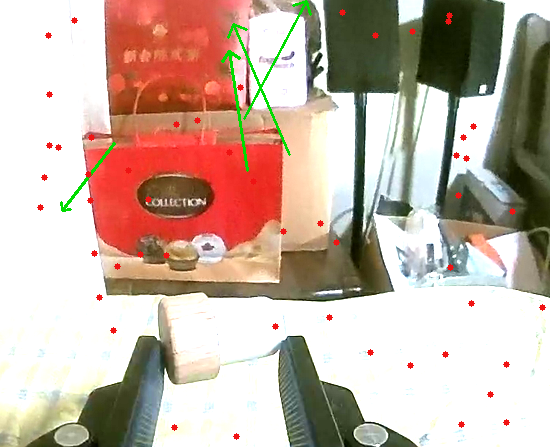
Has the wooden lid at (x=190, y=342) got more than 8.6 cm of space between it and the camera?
yes
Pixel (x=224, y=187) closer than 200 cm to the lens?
yes
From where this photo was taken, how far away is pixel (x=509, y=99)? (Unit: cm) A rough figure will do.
106
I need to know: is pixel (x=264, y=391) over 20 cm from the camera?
yes
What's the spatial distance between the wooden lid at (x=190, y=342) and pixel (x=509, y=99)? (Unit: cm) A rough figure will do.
121
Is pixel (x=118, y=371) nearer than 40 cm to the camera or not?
yes
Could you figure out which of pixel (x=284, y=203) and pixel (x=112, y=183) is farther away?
pixel (x=284, y=203)
